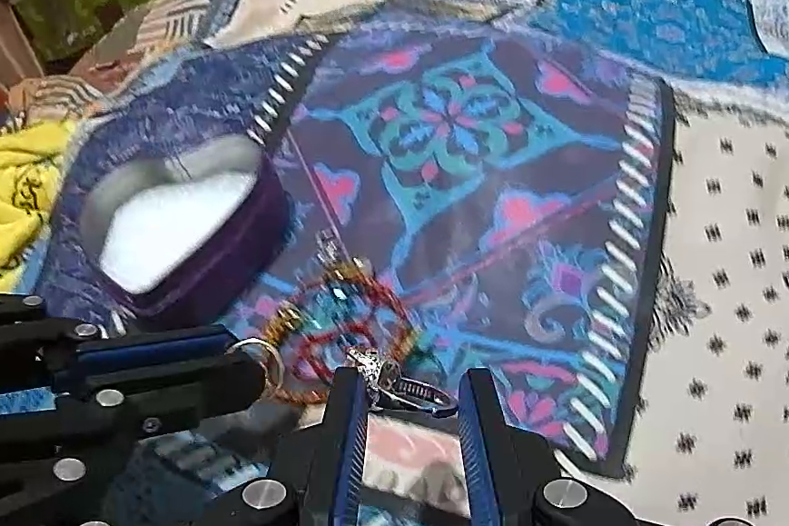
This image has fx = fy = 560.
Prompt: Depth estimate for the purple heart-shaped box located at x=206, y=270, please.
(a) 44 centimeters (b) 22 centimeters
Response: b

